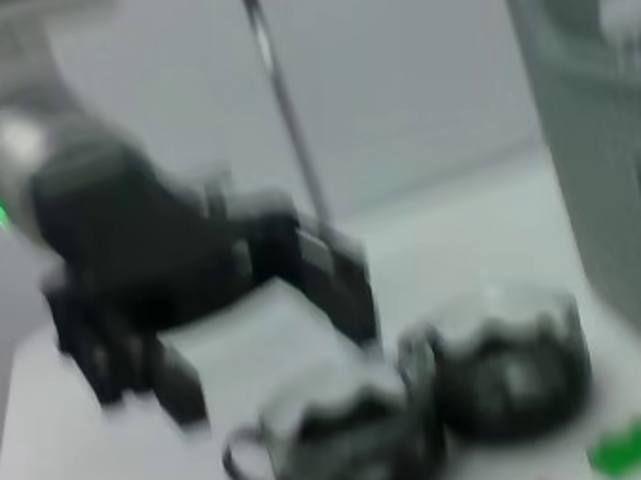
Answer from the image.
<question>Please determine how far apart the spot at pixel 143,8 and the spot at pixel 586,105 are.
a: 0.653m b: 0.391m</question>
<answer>b</answer>
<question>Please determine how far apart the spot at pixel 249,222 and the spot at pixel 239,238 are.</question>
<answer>0.009m</answer>
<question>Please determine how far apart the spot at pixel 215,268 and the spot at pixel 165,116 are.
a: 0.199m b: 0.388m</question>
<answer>b</answer>
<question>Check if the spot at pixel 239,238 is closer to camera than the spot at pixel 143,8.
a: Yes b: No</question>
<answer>a</answer>
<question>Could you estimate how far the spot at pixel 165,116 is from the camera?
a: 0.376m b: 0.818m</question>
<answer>b</answer>
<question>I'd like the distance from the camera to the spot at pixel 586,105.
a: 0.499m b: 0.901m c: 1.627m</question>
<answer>a</answer>
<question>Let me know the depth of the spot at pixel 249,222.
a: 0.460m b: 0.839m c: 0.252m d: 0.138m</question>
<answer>a</answer>
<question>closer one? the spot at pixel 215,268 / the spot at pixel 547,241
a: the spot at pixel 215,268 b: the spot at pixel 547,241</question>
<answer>a</answer>
